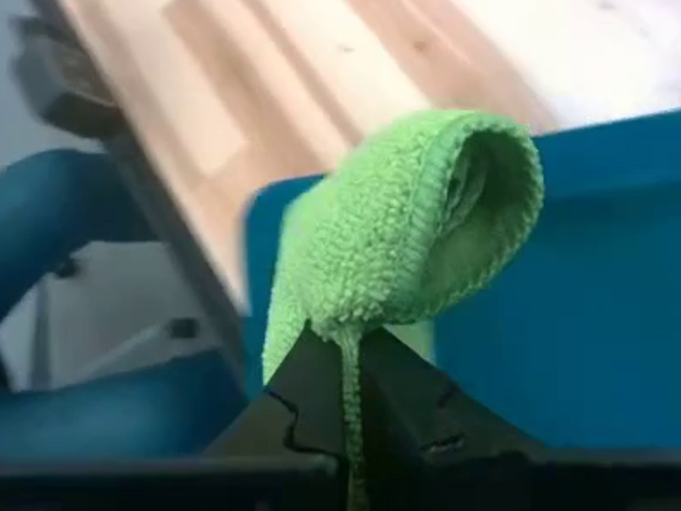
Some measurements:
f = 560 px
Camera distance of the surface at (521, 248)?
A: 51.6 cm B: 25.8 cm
B
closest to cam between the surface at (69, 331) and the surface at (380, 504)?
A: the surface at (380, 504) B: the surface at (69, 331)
A
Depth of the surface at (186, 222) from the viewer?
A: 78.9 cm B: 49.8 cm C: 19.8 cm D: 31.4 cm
D
